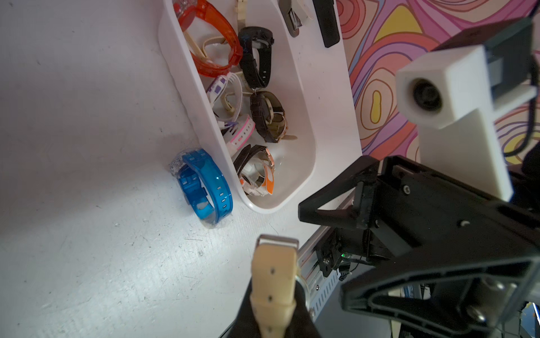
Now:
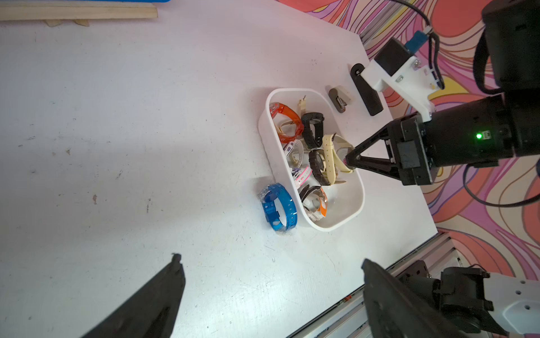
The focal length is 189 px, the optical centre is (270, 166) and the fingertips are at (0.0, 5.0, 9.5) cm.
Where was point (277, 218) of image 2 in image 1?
[203, 198]
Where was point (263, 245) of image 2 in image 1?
[184, 238]
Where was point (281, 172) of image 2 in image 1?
[205, 129]
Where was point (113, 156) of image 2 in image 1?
out of view
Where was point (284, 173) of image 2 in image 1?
[210, 132]
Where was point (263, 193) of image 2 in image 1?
[176, 166]
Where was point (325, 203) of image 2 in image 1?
[272, 171]
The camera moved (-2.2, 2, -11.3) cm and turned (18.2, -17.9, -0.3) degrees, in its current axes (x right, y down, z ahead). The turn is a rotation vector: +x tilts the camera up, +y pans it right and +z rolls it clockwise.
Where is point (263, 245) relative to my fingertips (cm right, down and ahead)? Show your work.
Same point in image 1: (184, 238)
Lens distortion: small
Corrected for the turn = (184, 238) rotated by (-18.2, 17.9, 0.3) degrees = (239, 307)
Shift in y = 307 − 245 = 62 px
Pixels from centre = 307 − 166 = 141 px
Depth = (focal length × move down − pixels from centre × move ahead) ÷ shift = (189 × 2 − 141 × (-11.3)) ÷ 62 = (378 − (-1593.3)) ÷ 62 = 1971.3 ÷ 62 = 31.8 cm
Right of the camera ≈ -1.2 cm
Down from the camera ≈ 12.5 cm
From the fingertips = (right, down, depth) − fingertips = (-1.2, 12.5, 31.8) − (0.0, 5.0, 9.5) = (-1.2, 7.5, 22.3) cm
Between the fingers? no
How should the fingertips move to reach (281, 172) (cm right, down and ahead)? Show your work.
Same point in image 1: (205, 129)
Lens distortion: small, but non-square pixels can throw off triangulation
Depth ≈ 32.0 cm
Right of the camera ≈ 2.0 cm
Down from the camera ≈ 0.9 cm
From the fingertips = (right, down, depth) − fingertips = (2.0, 0.9, 32.0) − (0.0, 5.0, 9.5) = (2.0, -4.1, 22.5) cm
Between the fingers? no
